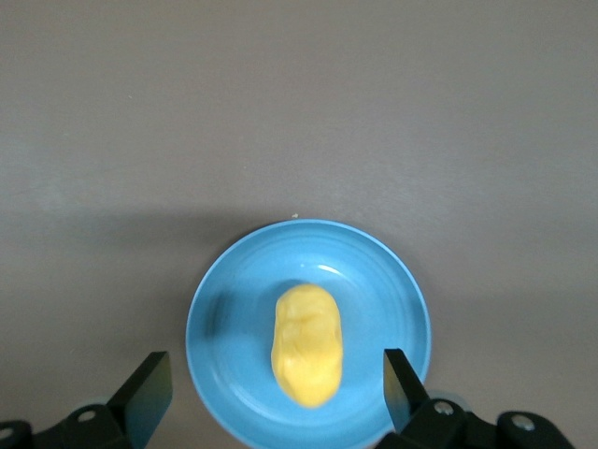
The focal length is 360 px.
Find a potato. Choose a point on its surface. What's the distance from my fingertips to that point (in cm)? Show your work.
Where the fingertips would meet: at (277, 357), depth: about 16.4 cm
Potato: at (307, 345), depth: about 25.3 cm
Ahead = object depth - fingertip depth = 25.3 - 16.4 = 8.9 cm
Right of the fingertips: about 1.5 cm
Down from the fingertips: about 2.4 cm
Distance = sqrt(ahead^2 + right^2 + down^2) = sqrt(8.9^2 + 1.5^2 + 2.4^2) = 9.3 cm
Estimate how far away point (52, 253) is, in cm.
31.0
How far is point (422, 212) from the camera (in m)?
0.31
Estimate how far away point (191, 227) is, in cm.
31.0
